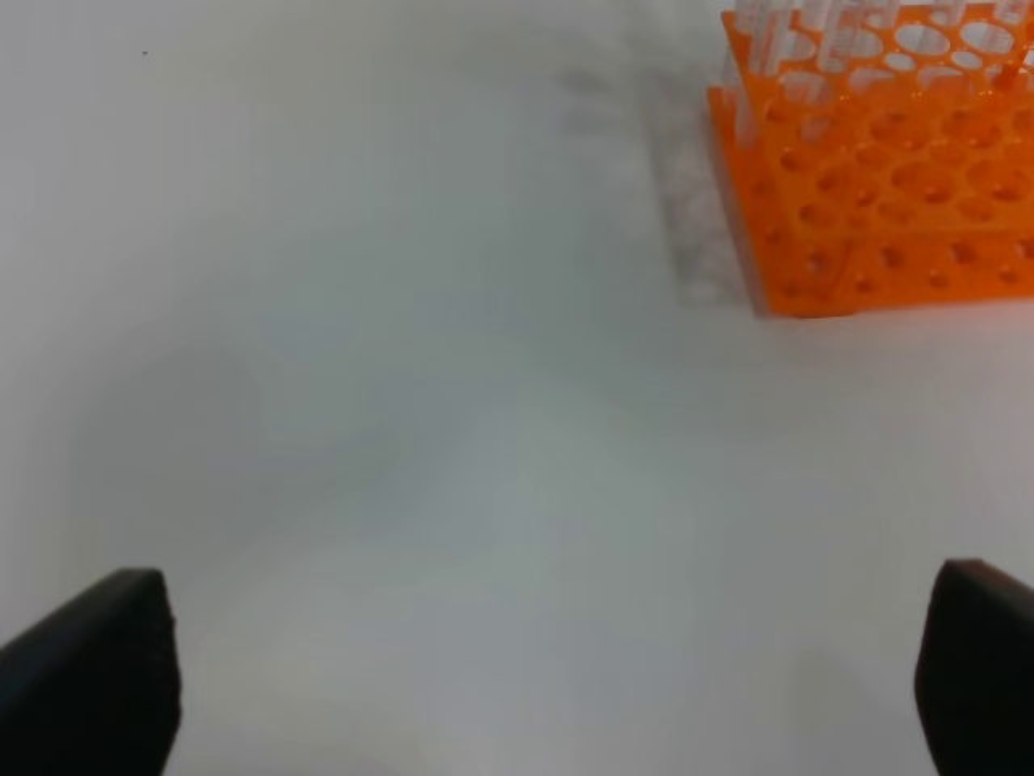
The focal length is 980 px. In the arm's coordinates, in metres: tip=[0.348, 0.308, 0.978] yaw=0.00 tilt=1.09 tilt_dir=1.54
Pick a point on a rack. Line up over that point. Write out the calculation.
Rack: pixel (889, 193)
Spot straight below the gripper: below the picture
Gap right in the picture ≈ 0.144 m
Gap up in the picture ≈ 0.244 m
Picture right, in the arm's axes = (cos(yaw), sin(yaw)) = (cos(0.00), sin(0.00)) = (1.000, 0.000)
Picture up, in the arm's axes = (-sin(yaw), cos(yaw)) = (0.000, 1.000)
Move = gap right * picture right + gap up * picture up = 0.144 * (1.000, 0.000) + 0.244 * (0.000, 1.000) = (0.144, 0.244) m
New position = tip + move = (0.348, 0.308) + (0.144, 0.244) = (0.492, 0.552) m
Length of the move = sqrt(0.144^2 + 0.244^2) = 0.283 m
Already lined up (within 0.02 m)? 0.283 >= 0.02, so no
